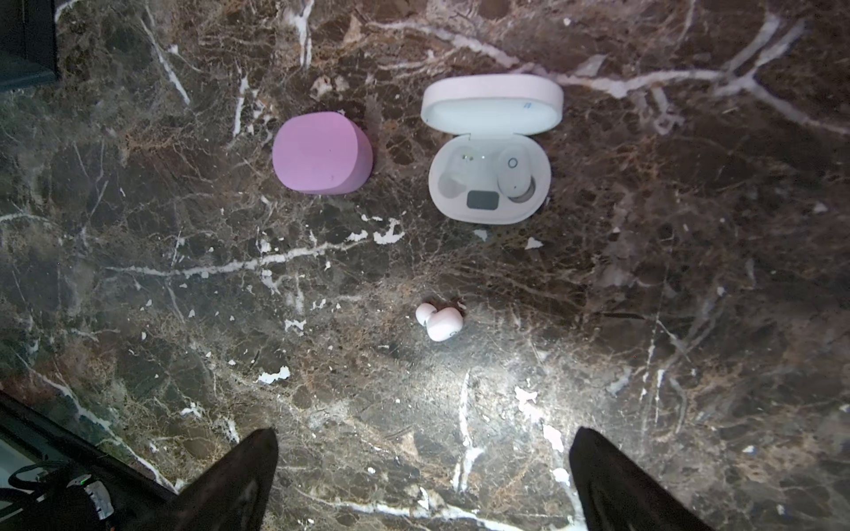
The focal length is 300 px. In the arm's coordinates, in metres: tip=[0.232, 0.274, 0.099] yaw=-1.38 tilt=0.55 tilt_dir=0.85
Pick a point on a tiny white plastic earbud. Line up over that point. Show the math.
Tiny white plastic earbud: pixel (439, 322)
Going straight down, the gripper lands at: (470, 361)
Gap right in the image ≈ -0.015 m
Gap up in the image ≈ 0.023 m
Image right, in the arm's axes = (cos(yaw), sin(yaw)) = (cos(-1.38), sin(-1.38)) = (0.190, -0.982)
Image up, in the arm's axes = (-sin(yaw), cos(yaw)) = (0.982, 0.190)
Move = gap right × image right + gap up × image up = -0.015 × (0.190, -0.982) + 0.023 × (0.982, 0.190) = (0.020, 0.019) m
Target = tip + move = (0.232, 0.274) + (0.020, 0.019) = (0.252, 0.293) m
Length of the move = √(0.020² + 0.019²) = 0.028 m
Lined up before the move (within 0.02 m)? 0.028 ≥ 0.02, so no
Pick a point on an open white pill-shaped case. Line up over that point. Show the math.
Open white pill-shaped case: pixel (489, 216)
Going straight down, the gripper lands at: (470, 361)
Gap right in the image ≈ 0.014 m
Gap up in the image ≈ 0.076 m
Image right, in the arm's axes = (cos(yaw), sin(yaw)) = (cos(-1.38), sin(-1.38)) = (0.190, -0.982)
Image up, in the arm's axes = (-sin(yaw), cos(yaw)) = (0.982, 0.190)
Move = gap right × image right + gap up × image up = 0.014 × (0.190, -0.982) + 0.076 × (0.982, 0.190) = (0.077, 0.001) m
Target = tip + move = (0.232, 0.274) + (0.077, 0.001) = (0.309, 0.275) m
Length of the move = √(0.077² + 0.001²) = 0.077 m
Lined up before the move (within 0.02 m)? 0.077 ≥ 0.02, so no
